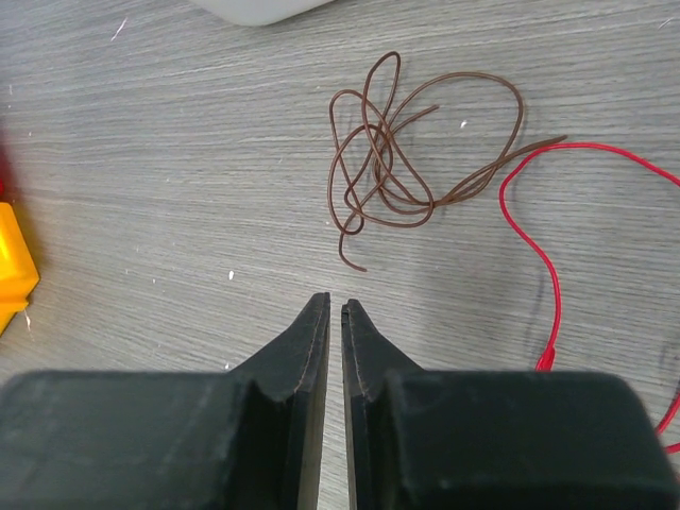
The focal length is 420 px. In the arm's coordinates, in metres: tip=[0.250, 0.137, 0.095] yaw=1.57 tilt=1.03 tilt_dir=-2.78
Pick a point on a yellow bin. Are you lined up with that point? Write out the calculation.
Yellow bin: at (19, 276)
Going straight down, the gripper lands at: (412, 296)
Gap right in the picture ~ -0.360 m
Gap up in the picture ~ 0.008 m
Picture right, in the arm's axes = (cos(yaw), sin(yaw)) = (cos(1.57), sin(1.57)) = (0.001, 1.000)
Picture up, in the arm's axes = (-sin(yaw), cos(yaw)) = (-1.000, 0.001)
Move = gap right * picture right + gap up * picture up = -0.360 * (0.001, 1.000) + 0.008 * (-1.000, 0.001) = (-0.008, -0.360) m
Target = tip + move = (0.250, 0.137) + (-0.008, -0.360) = (0.242, -0.223) m
Length of the move = sqrt((-0.008)**2 + (-0.360)**2) = 0.360 m
Lined up (within 0.02 m)? 0.360 >= 0.02, so no
